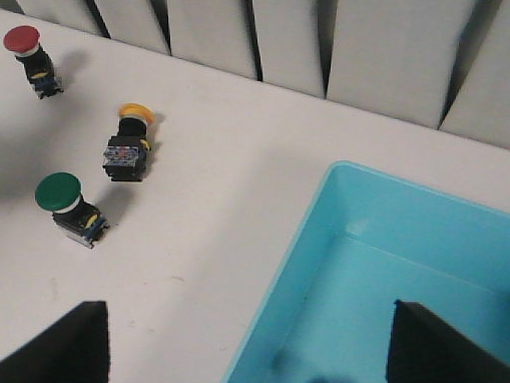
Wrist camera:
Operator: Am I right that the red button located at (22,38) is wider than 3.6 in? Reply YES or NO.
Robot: NO
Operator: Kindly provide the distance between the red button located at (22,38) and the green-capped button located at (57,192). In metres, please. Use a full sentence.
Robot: The real-world distance between the red button located at (22,38) and the green-capped button located at (57,192) is approximately 0.219 m.
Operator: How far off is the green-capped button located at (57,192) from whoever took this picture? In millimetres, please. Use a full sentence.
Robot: The depth of the green-capped button located at (57,192) is 424 mm.
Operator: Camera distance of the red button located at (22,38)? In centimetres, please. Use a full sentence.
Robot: From the viewpoint of this photo, the red button located at (22,38) is 53.5 cm away.
